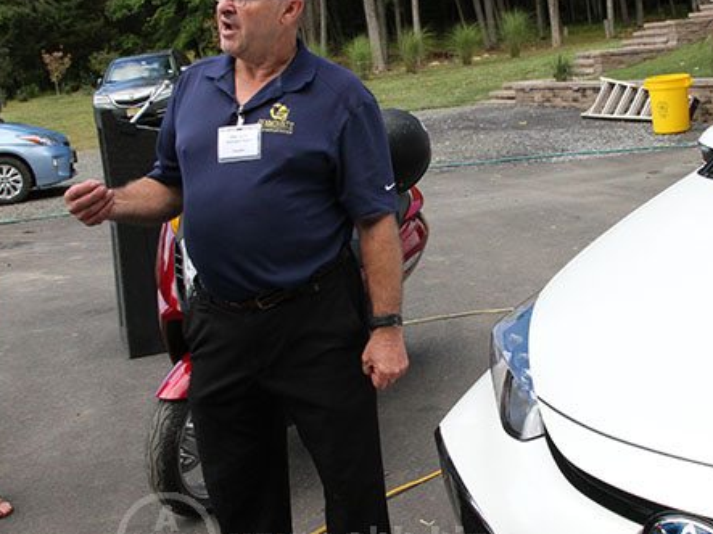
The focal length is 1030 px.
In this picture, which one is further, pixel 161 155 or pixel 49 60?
pixel 49 60

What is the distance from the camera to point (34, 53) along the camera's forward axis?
49612 millimetres

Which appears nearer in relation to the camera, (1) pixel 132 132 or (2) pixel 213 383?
(2) pixel 213 383

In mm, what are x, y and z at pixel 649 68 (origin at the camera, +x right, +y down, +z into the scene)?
(5461, -3707, 18716)

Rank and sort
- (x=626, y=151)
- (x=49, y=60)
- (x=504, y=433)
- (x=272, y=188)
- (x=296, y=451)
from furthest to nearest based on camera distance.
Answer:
1. (x=49, y=60)
2. (x=626, y=151)
3. (x=296, y=451)
4. (x=272, y=188)
5. (x=504, y=433)

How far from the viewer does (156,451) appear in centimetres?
370

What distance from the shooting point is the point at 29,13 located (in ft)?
161

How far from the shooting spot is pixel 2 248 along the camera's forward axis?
412 inches

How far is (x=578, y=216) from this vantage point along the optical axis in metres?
8.41

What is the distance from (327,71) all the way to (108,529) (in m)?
2.03

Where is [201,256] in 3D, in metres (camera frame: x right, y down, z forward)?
(-0.39, -0.03, 2.70)

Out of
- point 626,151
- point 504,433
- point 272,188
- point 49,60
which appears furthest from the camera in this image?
point 49,60

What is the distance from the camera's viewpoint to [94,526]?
12.8 ft

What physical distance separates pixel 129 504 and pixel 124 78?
1981 centimetres

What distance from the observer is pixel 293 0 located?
270cm

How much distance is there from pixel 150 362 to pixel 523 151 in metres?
8.26

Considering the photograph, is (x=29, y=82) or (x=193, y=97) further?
(x=29, y=82)

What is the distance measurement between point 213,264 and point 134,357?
110 inches

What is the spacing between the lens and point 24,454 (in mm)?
4761

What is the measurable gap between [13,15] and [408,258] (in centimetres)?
4792

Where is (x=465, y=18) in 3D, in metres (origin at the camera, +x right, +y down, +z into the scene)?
(4.78, -10.80, 44.29)

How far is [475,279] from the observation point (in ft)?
22.4

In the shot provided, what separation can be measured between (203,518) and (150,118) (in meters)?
1.57
